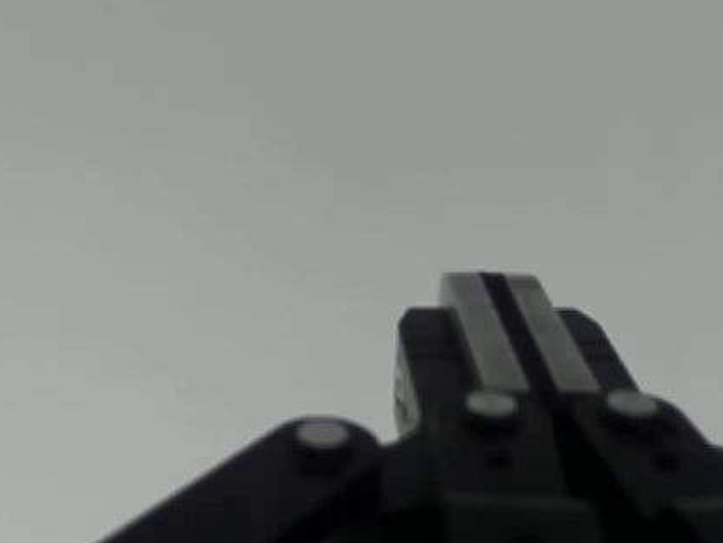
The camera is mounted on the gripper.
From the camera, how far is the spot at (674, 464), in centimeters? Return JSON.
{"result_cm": 12.3}
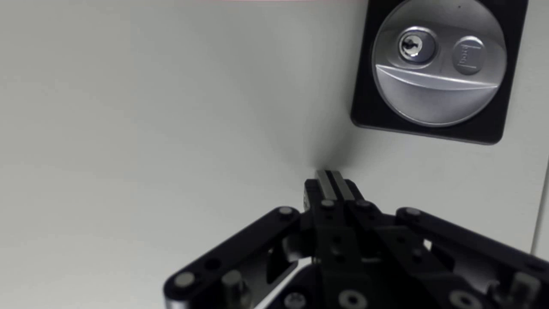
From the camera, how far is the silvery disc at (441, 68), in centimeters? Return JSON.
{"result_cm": 16.1}
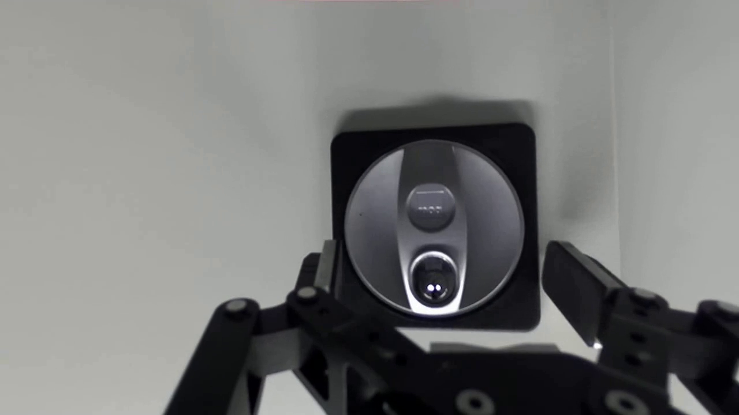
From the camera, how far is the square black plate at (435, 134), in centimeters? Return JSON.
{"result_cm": 18.1}
